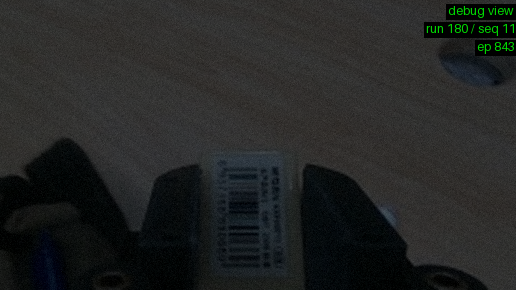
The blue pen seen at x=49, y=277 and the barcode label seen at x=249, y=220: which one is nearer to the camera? The barcode label.
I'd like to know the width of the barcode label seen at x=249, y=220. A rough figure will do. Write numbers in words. Sixteen millimetres.
